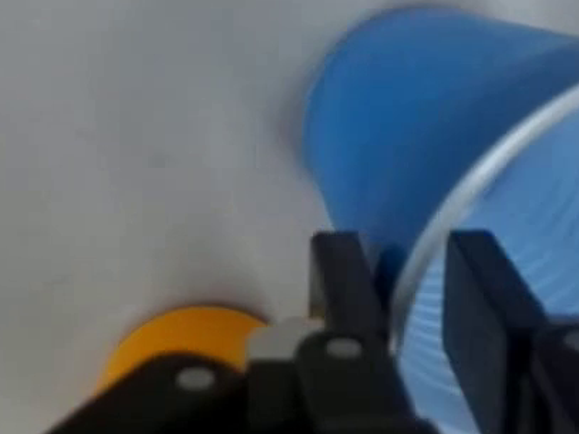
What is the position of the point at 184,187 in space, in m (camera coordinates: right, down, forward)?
(-0.027, -0.008, 0.267)

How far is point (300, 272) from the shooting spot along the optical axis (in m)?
0.28

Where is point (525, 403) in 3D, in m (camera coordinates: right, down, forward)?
(0.030, 0.024, 0.139)

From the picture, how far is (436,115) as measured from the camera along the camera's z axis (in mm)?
182

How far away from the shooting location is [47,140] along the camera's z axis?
0.26 meters

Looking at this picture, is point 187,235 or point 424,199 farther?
point 187,235

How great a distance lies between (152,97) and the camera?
257 mm

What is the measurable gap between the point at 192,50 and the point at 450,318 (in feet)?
0.36

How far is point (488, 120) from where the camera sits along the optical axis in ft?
0.54

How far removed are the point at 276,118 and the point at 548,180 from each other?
0.222 feet

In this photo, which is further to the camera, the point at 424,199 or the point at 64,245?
the point at 64,245

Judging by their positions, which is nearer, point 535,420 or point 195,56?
point 535,420

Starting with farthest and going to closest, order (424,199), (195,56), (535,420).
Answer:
(195,56) → (424,199) → (535,420)

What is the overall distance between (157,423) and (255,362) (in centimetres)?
2.6

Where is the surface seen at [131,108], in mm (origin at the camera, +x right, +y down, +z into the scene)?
(-40, -27, 257)

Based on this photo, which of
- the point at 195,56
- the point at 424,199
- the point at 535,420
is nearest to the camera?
the point at 535,420

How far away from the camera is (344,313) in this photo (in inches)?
5.53

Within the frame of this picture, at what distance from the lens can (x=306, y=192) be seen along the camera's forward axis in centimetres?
27.3

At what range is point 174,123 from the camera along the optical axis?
260 millimetres

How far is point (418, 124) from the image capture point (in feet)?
0.61

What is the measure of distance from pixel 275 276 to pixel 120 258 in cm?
4.2

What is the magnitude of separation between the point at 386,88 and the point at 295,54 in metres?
0.05
